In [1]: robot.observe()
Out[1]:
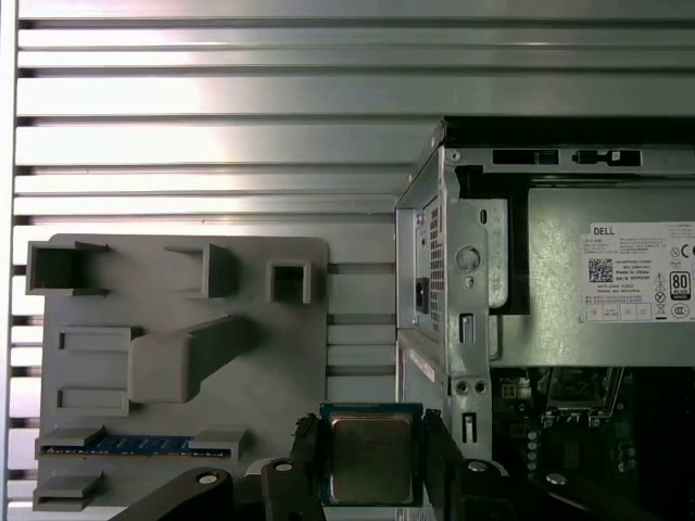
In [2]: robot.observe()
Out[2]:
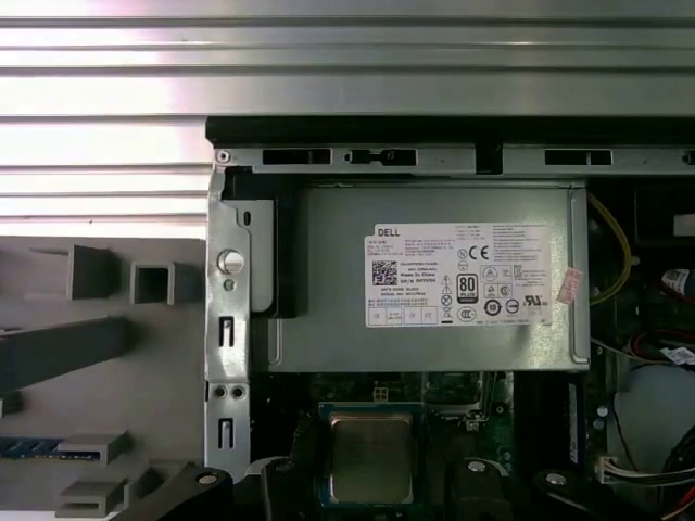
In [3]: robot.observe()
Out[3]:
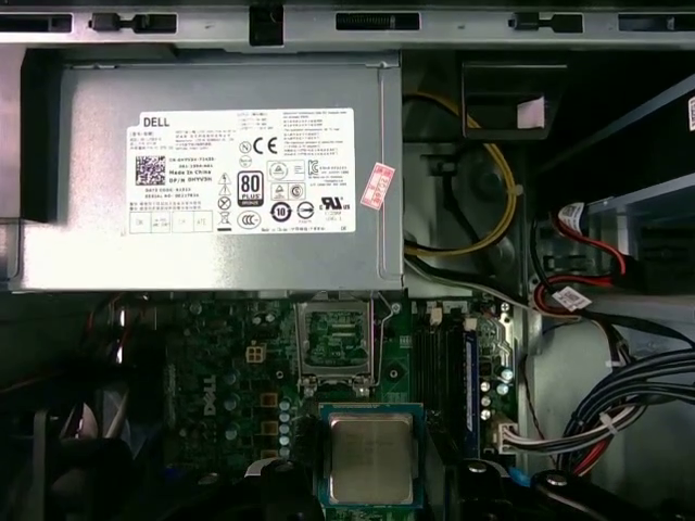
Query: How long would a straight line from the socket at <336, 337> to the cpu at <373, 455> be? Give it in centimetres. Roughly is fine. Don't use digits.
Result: thirteen centimetres
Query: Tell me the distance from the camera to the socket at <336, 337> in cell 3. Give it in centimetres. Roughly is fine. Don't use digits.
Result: twenty-eight centimetres
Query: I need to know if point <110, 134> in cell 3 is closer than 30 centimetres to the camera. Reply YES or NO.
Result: YES
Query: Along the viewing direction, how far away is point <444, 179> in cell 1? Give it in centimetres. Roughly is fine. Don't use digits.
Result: seventeen centimetres
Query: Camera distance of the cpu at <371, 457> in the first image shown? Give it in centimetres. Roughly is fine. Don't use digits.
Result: fifteen centimetres
